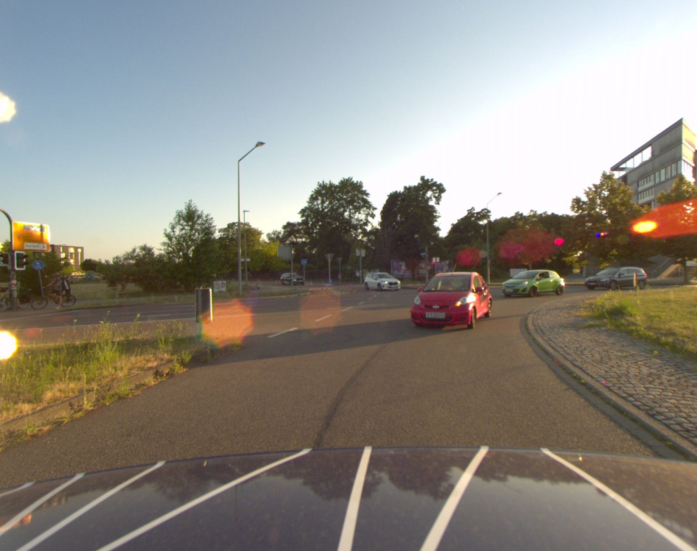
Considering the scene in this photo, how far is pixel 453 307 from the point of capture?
884 centimetres

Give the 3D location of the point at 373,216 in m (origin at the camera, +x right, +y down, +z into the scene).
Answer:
(5.36, -11.95, 70.09)

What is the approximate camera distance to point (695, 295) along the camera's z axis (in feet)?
46.3

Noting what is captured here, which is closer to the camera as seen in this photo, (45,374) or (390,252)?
(45,374)

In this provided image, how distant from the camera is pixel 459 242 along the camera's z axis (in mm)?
64801

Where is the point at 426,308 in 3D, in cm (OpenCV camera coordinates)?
(215, 90, 926)

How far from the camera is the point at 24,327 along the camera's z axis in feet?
44.3

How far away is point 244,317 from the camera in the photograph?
13.7m

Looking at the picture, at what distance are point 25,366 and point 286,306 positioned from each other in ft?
40.3

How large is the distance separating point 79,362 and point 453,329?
8.08 meters

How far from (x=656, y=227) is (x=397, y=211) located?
32.4 metres

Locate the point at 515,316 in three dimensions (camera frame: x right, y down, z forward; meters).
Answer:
(5.72, 1.39, 11.42)

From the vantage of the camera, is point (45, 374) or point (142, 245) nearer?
point (45, 374)

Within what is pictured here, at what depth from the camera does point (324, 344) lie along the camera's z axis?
800 centimetres

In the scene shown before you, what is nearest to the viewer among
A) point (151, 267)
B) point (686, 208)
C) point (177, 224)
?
point (151, 267)

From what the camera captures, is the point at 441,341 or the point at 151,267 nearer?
the point at 441,341

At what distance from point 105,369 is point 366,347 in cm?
465

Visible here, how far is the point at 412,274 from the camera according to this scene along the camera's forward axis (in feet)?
172

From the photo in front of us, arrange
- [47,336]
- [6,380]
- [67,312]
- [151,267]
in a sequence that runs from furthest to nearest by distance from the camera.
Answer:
[151,267]
[67,312]
[47,336]
[6,380]

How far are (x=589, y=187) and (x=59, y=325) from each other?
50.0 m

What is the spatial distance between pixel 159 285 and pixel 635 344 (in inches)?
1266

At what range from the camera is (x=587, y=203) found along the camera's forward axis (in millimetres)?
40695

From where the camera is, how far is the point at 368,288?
31.5m
